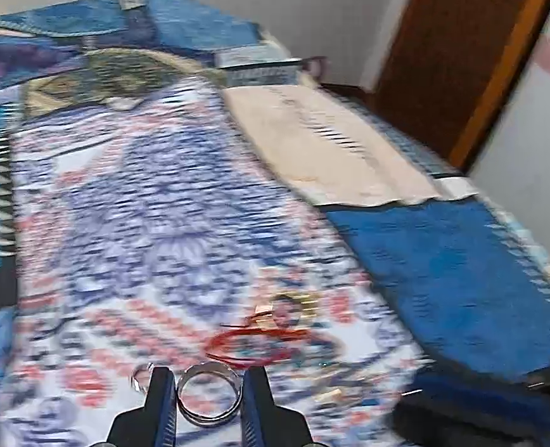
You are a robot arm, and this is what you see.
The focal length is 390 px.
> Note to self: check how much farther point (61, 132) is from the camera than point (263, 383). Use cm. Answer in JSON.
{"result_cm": 14.8}
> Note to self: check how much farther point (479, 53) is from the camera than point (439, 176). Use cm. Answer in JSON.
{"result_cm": 115.8}
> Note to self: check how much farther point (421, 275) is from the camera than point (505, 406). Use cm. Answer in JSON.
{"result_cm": 9.8}
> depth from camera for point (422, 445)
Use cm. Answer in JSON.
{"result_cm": 10.6}
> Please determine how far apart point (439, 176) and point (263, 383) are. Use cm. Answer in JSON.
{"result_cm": 29.8}
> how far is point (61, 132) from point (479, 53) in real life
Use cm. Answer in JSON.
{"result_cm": 182.6}
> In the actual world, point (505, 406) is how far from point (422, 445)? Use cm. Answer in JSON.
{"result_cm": 3.1}
